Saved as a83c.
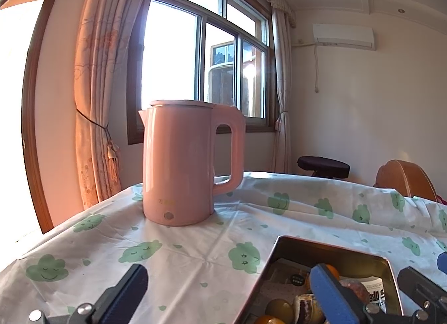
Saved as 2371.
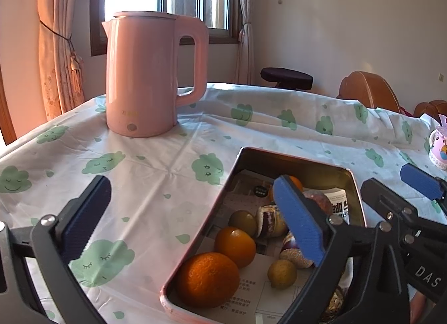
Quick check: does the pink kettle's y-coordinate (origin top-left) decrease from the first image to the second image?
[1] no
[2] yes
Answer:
[2] yes
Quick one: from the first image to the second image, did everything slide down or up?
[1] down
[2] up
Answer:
[2] up
